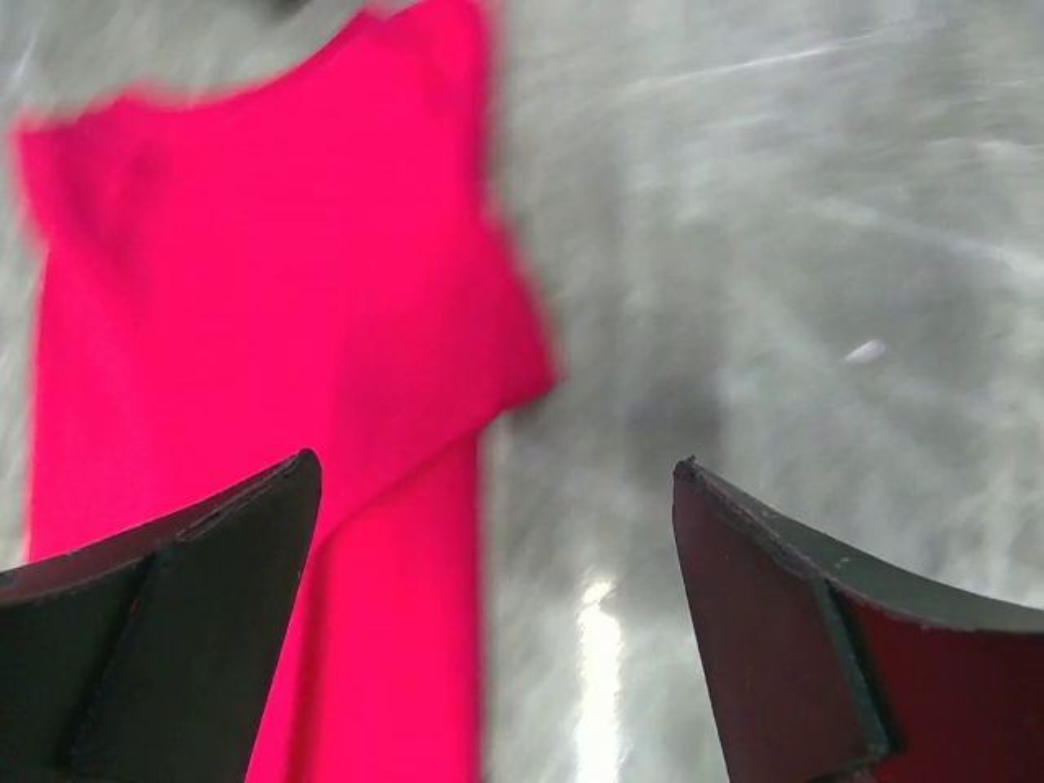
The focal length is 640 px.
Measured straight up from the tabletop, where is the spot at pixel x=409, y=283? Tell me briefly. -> It's 1.6 centimetres up.
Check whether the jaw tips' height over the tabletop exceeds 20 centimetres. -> no
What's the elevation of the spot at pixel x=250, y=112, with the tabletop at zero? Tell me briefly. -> It's 1.6 centimetres up.
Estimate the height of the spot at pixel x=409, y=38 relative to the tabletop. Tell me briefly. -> It's 1.7 centimetres up.
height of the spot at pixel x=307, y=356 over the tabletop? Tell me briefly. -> It's 1.6 centimetres up.
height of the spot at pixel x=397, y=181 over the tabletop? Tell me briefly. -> Its height is 1.7 centimetres.
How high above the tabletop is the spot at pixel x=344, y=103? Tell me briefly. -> It's 1.9 centimetres up.
